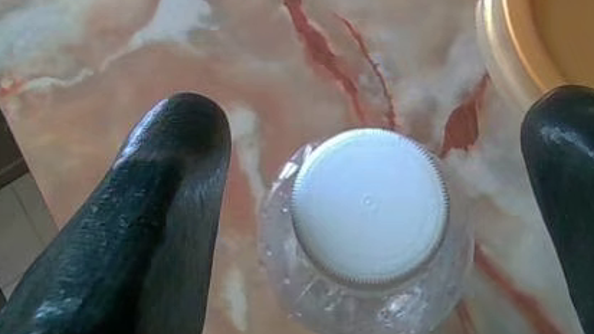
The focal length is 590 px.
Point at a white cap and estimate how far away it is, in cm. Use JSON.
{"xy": [368, 189], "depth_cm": 11.0}
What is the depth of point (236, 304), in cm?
21.6
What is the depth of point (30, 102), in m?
0.25
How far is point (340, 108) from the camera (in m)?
0.24
